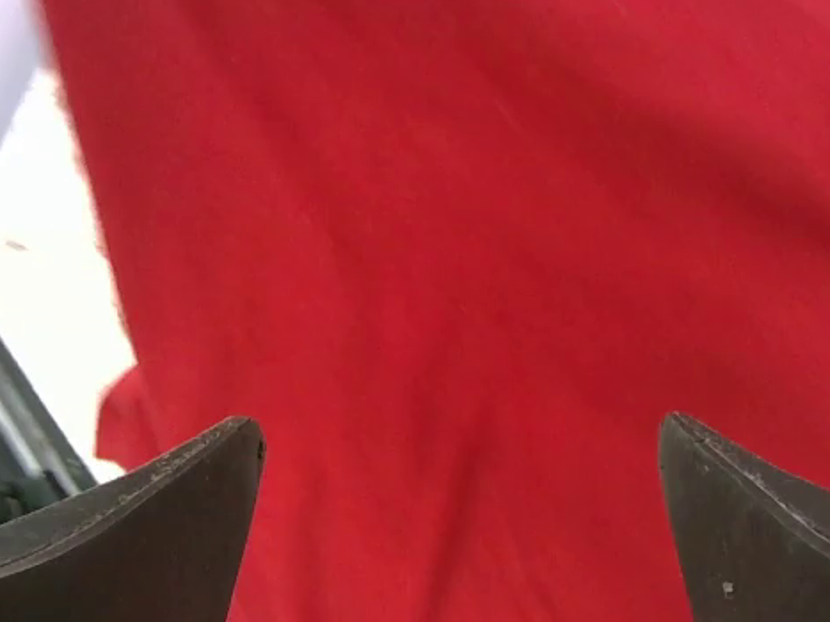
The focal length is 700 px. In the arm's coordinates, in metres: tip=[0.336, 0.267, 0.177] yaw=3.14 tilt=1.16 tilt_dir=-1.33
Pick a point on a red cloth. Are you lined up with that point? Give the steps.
Red cloth: at (596, 164)
Going straight down, the gripper lands at: (652, 462)
Offset right in the picture ≈ -0.014 m
Offset up in the picture ≈ 0.129 m
Picture right, in the arm's axes = (cos(yaw), sin(yaw)) = (cos(3.14), sin(3.14)) = (-1.000, 0.002)
Picture up, in the arm's axes = (-sin(yaw), cos(yaw)) = (-0.002, -1.000)
Move = offset right * picture right + offset up * picture up = -0.014 * (-1.000, 0.002) + 0.129 * (-0.002, -1.000) = (0.014, -0.129) m
New position = tip + move = (0.336, 0.267) + (0.014, -0.129) = (0.350, 0.138) m
Distance to move = sqrt(0.014^2 + (-0.129)^2) = 0.130 m
Lined up (within 0.02 m)? 0.130 >= 0.02, so no
